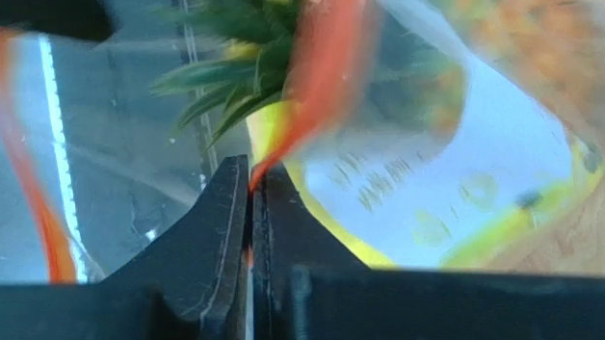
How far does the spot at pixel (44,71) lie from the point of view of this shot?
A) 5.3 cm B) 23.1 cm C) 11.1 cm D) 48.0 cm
D
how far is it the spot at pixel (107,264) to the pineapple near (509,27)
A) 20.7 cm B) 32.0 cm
B
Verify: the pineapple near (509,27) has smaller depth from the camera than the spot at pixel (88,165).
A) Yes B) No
A
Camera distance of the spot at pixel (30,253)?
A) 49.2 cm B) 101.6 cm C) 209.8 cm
A
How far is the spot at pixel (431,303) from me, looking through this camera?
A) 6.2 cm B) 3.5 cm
B
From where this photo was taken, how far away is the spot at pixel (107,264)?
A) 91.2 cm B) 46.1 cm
B
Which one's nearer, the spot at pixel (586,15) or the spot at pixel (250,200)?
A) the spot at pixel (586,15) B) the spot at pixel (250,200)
B
